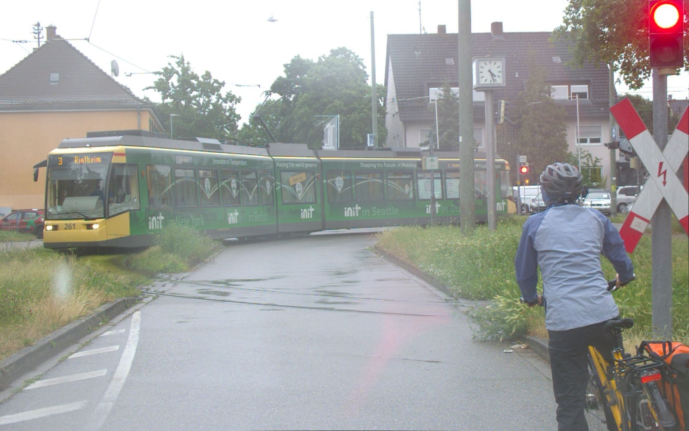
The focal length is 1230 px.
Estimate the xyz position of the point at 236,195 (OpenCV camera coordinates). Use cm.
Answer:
(-338, -50, 3929)

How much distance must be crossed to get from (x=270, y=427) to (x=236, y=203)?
103ft

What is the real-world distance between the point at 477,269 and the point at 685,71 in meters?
26.2

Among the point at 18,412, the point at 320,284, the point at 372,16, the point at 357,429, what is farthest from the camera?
the point at 372,16

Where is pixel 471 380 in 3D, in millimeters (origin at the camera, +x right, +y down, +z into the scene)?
(1043, 1359, 9921)

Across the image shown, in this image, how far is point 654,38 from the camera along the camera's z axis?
37.3 m

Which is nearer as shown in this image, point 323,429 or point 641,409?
point 641,409

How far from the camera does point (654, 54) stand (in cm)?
3713

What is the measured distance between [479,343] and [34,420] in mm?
4881

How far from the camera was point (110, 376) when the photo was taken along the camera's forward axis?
356 inches

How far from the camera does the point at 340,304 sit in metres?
16.5

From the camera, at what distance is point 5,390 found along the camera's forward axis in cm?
900

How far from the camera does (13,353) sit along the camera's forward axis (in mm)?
10800

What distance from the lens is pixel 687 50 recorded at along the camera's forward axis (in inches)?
1523

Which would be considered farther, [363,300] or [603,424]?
[363,300]

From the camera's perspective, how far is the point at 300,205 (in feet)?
147

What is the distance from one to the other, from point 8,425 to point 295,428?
2.06 m

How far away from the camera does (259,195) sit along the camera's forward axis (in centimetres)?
4074

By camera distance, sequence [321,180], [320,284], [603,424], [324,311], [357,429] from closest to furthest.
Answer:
1. [603,424]
2. [357,429]
3. [324,311]
4. [320,284]
5. [321,180]

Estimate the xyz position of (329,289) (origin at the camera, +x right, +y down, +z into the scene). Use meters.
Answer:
(-0.19, 1.23, 19.38)

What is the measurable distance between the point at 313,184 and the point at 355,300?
93.1ft

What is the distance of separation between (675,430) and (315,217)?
40.3 meters
